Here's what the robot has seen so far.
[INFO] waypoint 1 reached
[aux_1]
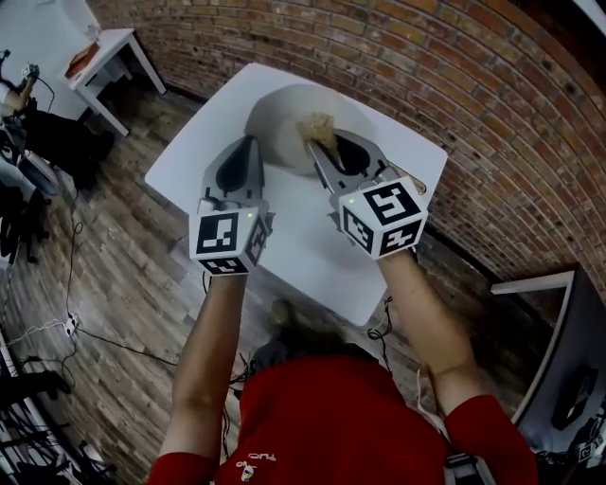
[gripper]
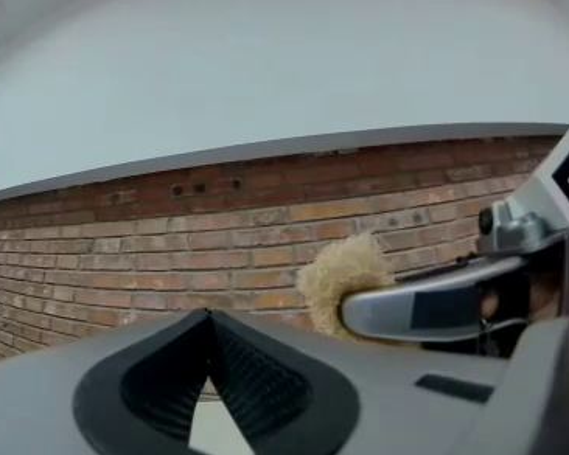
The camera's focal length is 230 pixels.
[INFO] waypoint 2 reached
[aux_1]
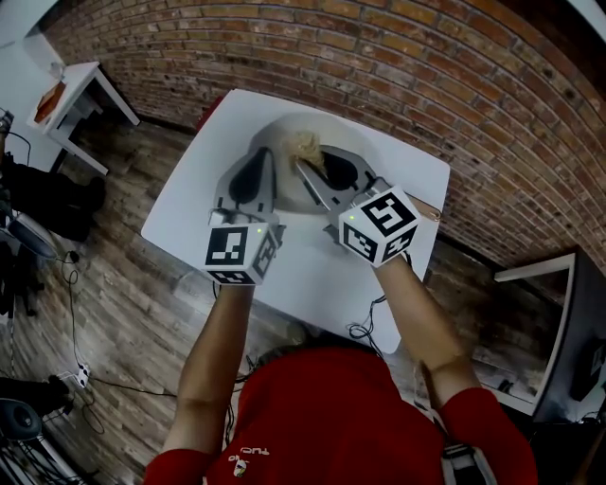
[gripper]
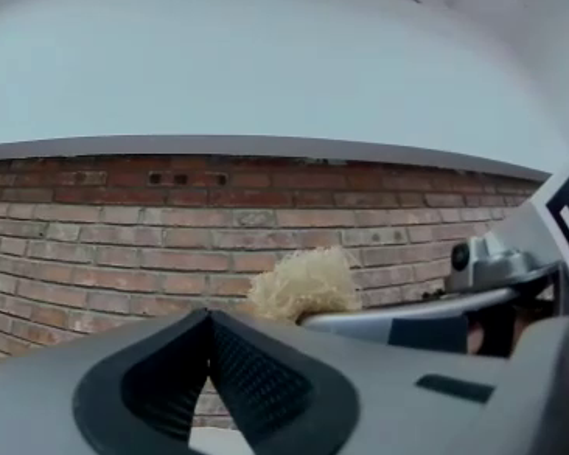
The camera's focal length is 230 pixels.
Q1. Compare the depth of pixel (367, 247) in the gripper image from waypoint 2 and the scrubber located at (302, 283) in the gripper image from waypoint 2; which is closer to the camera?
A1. scrubber located at (302, 283) in the gripper image from waypoint 2

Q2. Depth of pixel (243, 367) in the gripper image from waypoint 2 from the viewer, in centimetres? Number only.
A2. 8.7

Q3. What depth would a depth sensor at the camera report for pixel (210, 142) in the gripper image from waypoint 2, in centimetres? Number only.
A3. 54.0

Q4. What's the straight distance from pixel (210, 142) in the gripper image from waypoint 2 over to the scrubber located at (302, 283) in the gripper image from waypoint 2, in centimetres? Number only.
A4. 52.0

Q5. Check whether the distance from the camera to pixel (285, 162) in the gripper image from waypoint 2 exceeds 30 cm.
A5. Yes

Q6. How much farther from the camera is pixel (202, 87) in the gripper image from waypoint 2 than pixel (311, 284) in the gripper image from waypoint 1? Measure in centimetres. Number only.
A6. 39.3

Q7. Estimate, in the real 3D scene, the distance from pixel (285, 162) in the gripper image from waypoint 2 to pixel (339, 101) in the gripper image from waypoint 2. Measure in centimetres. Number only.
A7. 24.3

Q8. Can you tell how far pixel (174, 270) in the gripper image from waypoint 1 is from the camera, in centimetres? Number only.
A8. 64.1

